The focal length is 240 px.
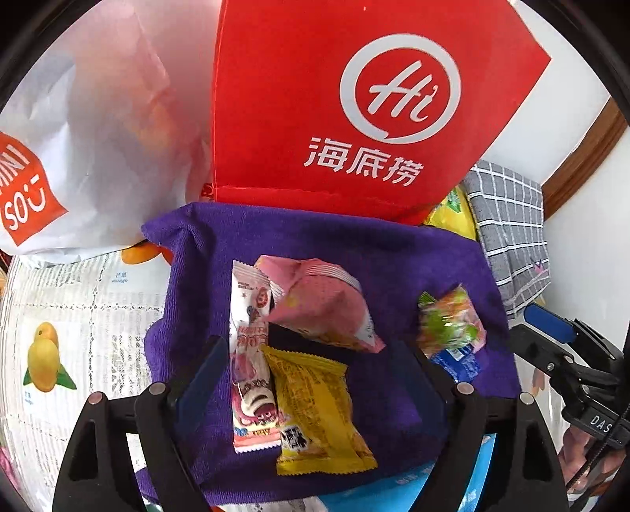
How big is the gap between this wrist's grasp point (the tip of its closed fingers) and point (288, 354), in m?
0.023

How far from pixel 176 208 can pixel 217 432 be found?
17.3cm

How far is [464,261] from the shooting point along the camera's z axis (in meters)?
0.247

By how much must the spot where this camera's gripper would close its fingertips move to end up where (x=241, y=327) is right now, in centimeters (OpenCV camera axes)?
(-4.1, -0.3, 0.8)

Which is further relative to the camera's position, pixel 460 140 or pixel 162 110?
pixel 460 140

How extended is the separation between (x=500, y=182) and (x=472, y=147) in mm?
206

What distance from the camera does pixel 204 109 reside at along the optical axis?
0.186 m

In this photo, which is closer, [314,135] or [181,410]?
[181,410]

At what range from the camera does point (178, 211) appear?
0.157 m

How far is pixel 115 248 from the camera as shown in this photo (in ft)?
0.530

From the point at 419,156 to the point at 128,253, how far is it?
0.847ft

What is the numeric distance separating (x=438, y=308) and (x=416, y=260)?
0.062m

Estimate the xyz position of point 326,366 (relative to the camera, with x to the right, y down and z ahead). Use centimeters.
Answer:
(1.0, 6.1, 15.2)

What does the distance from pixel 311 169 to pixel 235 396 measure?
16.2 cm

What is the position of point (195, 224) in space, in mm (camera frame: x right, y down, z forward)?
(-86, -36, 163)

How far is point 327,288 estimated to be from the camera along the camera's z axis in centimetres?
13.8

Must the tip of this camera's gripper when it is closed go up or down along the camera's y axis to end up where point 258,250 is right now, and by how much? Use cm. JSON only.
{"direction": "up", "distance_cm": 5.4}

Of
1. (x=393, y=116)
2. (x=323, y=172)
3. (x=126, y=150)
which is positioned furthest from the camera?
(x=323, y=172)

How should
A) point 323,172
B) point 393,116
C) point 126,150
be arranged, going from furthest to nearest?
point 323,172 > point 393,116 > point 126,150

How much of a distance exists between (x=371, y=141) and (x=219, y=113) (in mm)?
102

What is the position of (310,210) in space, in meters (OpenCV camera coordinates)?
(0.000, -0.053, 0.202)

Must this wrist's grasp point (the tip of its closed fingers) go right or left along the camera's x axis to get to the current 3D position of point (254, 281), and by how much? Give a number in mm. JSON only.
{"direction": "left", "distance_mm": 34}

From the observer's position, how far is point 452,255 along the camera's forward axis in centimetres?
24.7

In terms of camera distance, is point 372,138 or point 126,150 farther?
point 372,138

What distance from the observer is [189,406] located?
0.069 meters

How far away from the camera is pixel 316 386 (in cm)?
12.2

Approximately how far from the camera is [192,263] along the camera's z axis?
15.8cm
